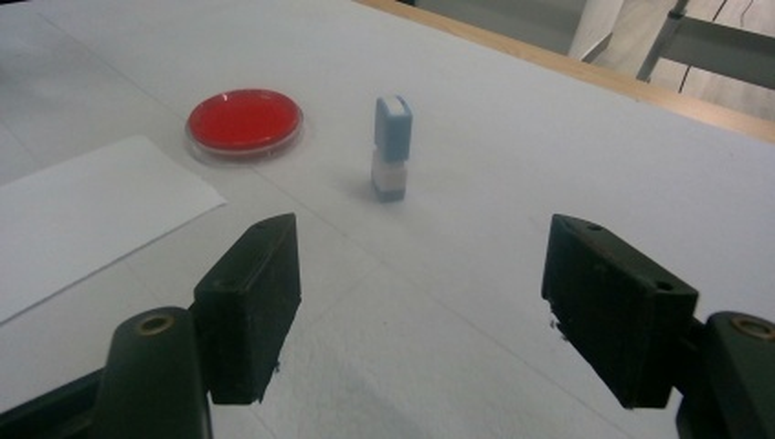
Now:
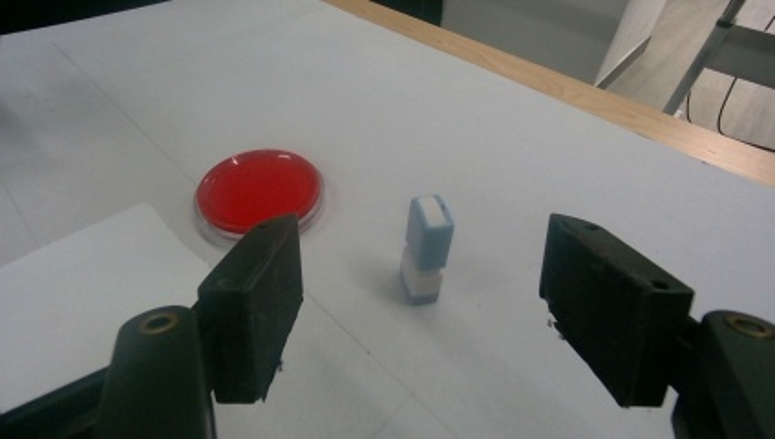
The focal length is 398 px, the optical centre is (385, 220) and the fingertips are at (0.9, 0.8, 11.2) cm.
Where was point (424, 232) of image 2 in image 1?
[386, 121]
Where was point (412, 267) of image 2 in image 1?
[379, 163]
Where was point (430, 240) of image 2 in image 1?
[392, 130]
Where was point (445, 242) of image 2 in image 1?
[405, 132]
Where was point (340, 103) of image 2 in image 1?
[318, 57]
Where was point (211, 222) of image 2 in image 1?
[201, 143]
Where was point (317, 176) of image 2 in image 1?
[297, 110]
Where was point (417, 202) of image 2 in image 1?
[381, 99]
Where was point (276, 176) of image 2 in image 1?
[261, 109]
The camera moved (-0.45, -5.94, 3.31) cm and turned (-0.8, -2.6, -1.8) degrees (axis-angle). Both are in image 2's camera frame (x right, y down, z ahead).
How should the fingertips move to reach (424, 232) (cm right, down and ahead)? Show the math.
In image 1: (386, 121)
Lens distortion: small
With the camera's turn undone = (386, 121) rotated by (0.8, 2.6, 1.8) degrees = (407, 115)
Parallax in y = 115 - 232 = -117 px
Pixels from centre = 115 - 220 = -105 px
Depth = (focal length * move down - pixels from centre * move ahead) / parallax = (398 * (-5.94) - (-105) * 3.31) / (-117) = (-2364.12 - (-347.55)) / (-117) = -2016.57 / (-117) = 17.2 cm
Right of the camera = (x - centre x) * depth / focal length = (424 - 385) * 17.2 / 398 = 1.7 cm
Down from the camera = (y - centre y) * depth / focal length = (232 - 220) * 17.2 / 398 = 0.5 cm
Offset = (right, down, depth) - fingertips = (1.7, 0.5, 17.2) - (0.9, 0.8, 11.2) = (0.8, -0.3, 6.0) cm
Between the fingers? no
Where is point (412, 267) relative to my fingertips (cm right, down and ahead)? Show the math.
In image 1: (379, 163)
Lens distortion: small
With the camera's turn undone = (379, 163) rotated by (0.8, 2.6, 1.8) degrees = (399, 157)
Parallax in y = 157 - 267 = -110 px
Pixels from centre = 157 - 220 = -63 px
Depth = (focal length * move down - pixels from centre * move ahead) / parallax = (398 * (-5.94) - (-63) * 3.31) / (-110) = (-2364.12 - (-208.53)) / (-110) = -2155.59 / (-110) = 19.6 cm
Right of the camera = (x - centre x) * depth / focal length = (412 - 385) * 19.6 / 398 = 1.3 cm
Down from the camera = (y - centre y) * depth / focal length = (267 - 220) * 19.6 / 398 = 2.3 cm
Offset = (right, down, depth) - fingertips = (1.3, 2.3, 19.6) - (0.9, 0.8, 11.2) = (0.4, 1.5, 8.4) cm
Between the fingers? no
